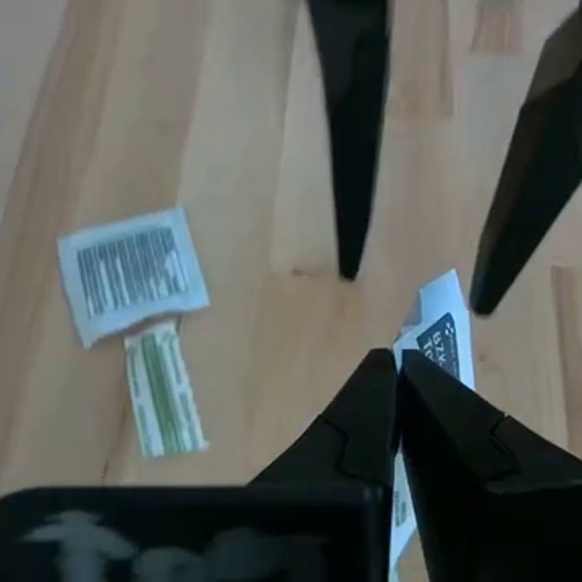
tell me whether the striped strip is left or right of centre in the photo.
left
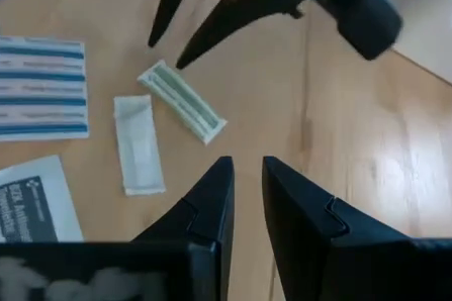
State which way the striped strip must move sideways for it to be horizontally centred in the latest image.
right
